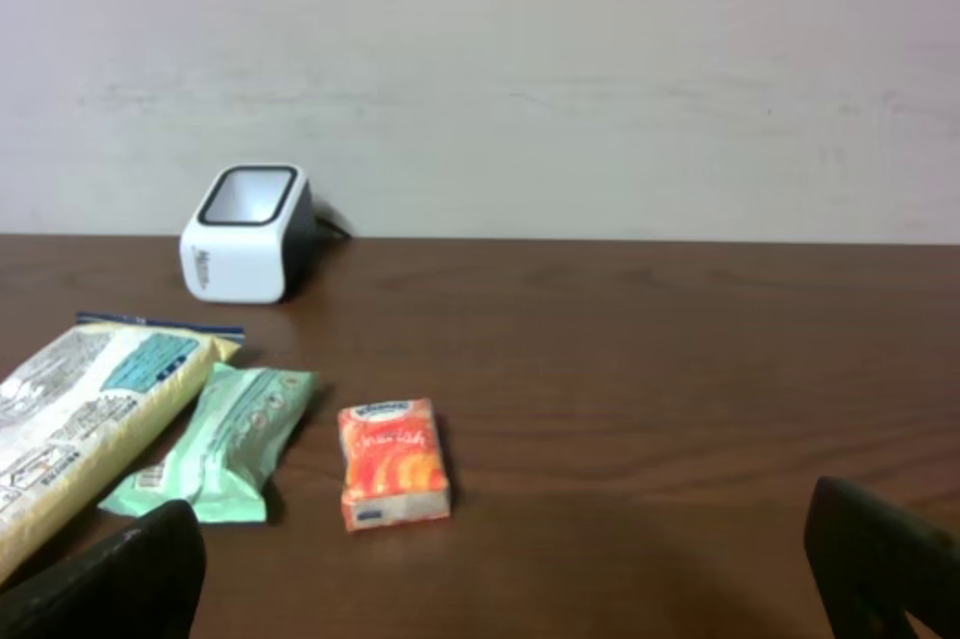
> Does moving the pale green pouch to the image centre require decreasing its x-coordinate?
no
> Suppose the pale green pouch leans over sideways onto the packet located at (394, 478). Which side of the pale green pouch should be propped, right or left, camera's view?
right
